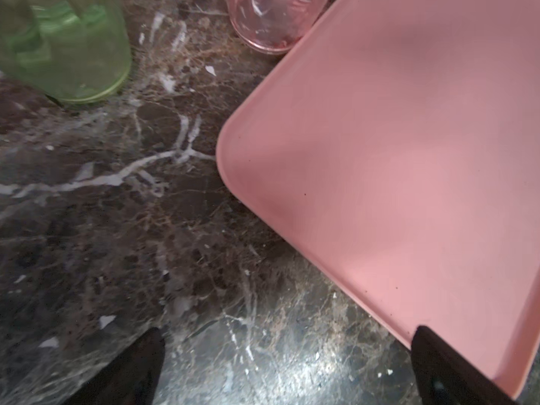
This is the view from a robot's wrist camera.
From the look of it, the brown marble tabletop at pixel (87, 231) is 158 mm from the camera.
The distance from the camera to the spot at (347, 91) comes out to 199 mm.
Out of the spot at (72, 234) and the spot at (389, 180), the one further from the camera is the spot at (389, 180).
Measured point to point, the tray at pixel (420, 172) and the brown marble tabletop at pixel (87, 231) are 236 mm apart.
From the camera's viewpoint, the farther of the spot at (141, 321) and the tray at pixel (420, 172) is the tray at pixel (420, 172).
